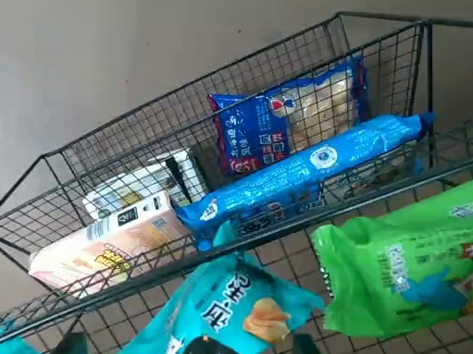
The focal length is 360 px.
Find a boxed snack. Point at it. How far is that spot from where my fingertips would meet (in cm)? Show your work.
Where the fingertips would meet: pixel (192, 337), depth ≈ 15.6 cm
Boxed snack: pixel (106, 245), depth ≈ 33.5 cm
Forward = object depth - fingertip depth = 33.5 - 15.6 = 17.9 cm
Right of the fingertips ≈ -9.0 cm
Down from the fingertips ≈ -2.4 cm
Total distance = √(forward² + right² + down²) = √(17.9² + (-9.0)² + (-2.4)²) = 20.2 cm
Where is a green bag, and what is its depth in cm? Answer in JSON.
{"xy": [421, 265], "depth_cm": 12.8}
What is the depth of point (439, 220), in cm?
13.8
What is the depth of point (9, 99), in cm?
49.9
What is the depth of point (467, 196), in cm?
14.5
